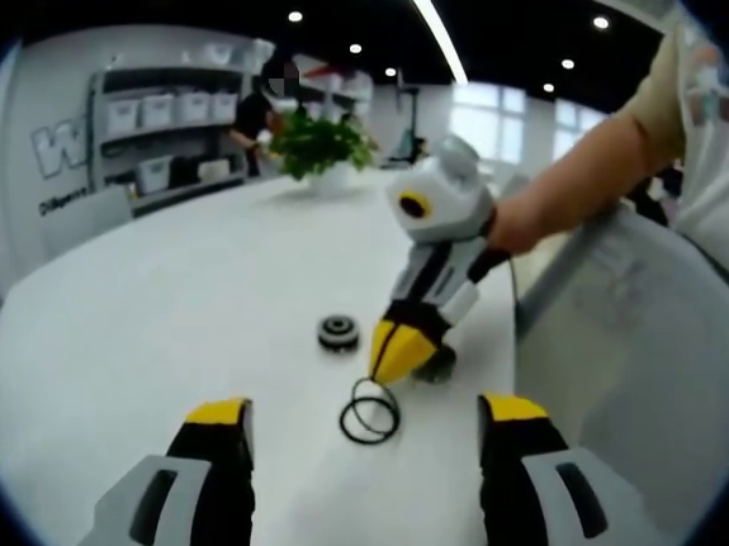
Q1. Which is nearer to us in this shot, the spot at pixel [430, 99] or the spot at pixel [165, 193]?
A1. Should be the spot at pixel [165, 193].

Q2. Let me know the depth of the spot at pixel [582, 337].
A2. Approximately 8.1in.

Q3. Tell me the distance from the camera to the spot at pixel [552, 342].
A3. Looks like 9.9in.

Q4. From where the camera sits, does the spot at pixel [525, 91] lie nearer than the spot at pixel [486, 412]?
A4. No

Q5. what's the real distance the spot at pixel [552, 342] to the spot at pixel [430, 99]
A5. It comes to 207.5in.

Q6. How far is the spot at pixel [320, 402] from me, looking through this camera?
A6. About 7.8in from the camera.

